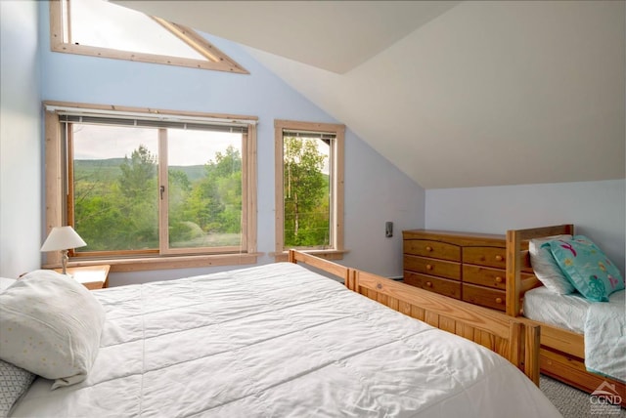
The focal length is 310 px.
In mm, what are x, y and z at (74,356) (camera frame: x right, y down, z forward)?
(-695, 432, 904)

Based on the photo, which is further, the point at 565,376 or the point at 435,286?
the point at 435,286

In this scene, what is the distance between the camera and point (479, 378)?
93 cm

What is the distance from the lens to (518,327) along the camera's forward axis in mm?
1036

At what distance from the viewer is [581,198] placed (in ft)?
8.29

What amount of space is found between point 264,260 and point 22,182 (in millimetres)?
1993

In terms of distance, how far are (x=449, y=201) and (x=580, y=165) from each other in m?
1.43

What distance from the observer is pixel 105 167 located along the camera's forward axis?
2.84 metres

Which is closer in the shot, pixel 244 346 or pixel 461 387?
pixel 461 387

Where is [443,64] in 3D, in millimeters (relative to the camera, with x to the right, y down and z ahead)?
(871, -962, 2068)

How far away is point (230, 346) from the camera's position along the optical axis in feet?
3.63

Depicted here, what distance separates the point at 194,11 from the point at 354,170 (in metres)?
2.66

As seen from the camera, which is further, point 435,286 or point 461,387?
point 435,286

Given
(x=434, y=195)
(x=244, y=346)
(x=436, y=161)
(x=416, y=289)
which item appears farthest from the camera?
(x=434, y=195)

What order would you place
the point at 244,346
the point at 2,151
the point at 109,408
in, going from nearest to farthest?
the point at 109,408 < the point at 244,346 < the point at 2,151

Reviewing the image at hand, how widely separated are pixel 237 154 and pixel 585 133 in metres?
2.85

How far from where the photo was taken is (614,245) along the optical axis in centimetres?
232

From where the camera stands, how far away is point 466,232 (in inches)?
134

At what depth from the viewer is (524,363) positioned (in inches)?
40.8

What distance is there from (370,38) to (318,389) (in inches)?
62.5

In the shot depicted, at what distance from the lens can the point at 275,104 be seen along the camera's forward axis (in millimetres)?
3291

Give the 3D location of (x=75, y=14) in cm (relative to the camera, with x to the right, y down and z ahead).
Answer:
(-211, -174, 276)

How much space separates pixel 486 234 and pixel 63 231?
3.69 metres
